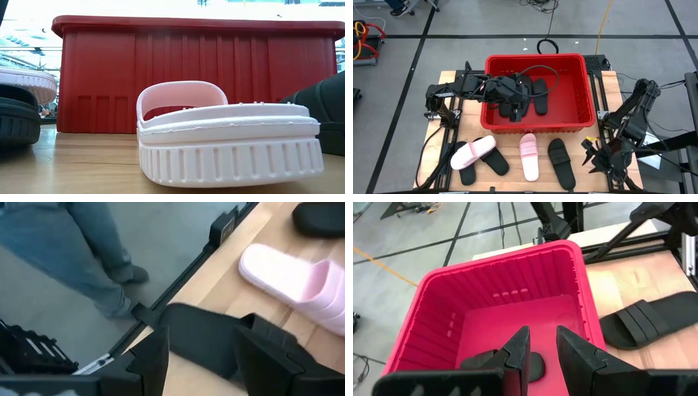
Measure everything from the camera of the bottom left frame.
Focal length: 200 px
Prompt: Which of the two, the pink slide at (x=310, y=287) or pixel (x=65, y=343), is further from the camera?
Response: pixel (x=65, y=343)

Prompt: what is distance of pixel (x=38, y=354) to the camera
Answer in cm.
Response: 41.2cm

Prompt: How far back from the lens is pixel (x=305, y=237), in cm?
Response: 40.5cm

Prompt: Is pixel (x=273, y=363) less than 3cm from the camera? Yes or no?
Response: no

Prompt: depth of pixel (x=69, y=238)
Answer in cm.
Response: 62.1cm

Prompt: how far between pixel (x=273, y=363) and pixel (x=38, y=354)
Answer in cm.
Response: 47.0cm

